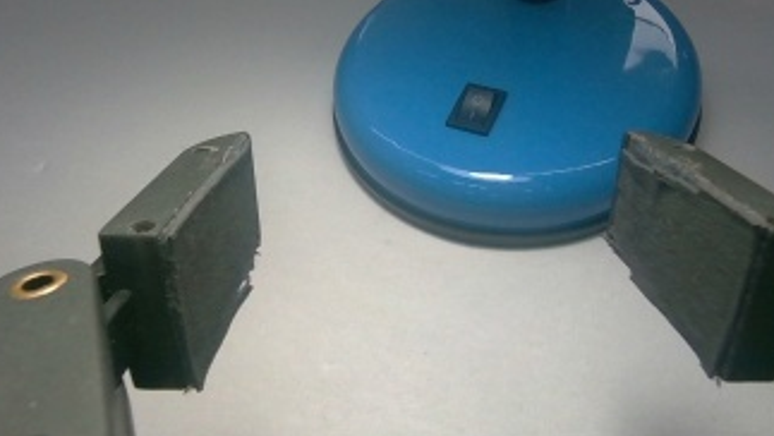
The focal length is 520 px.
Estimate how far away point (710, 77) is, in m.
0.211
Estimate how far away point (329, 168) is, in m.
0.208
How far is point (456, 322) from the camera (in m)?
0.164
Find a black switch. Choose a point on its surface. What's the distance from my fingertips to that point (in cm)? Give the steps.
Where the fingertips would meet: at (438, 200), depth ~ 11.2 cm
Black switch: at (478, 104), depth ~ 18.2 cm
Forward = object depth - fingertip depth = 18.2 - 11.2 = 7.0 cm
Right of the fingertips ~ 2.0 cm
Down from the fingertips ~ -2.9 cm
Total distance = sqrt(forward**2 + right**2 + down**2) = sqrt(7.0**2 + 2.0**2 + (-2.9)**2) = 7.8 cm
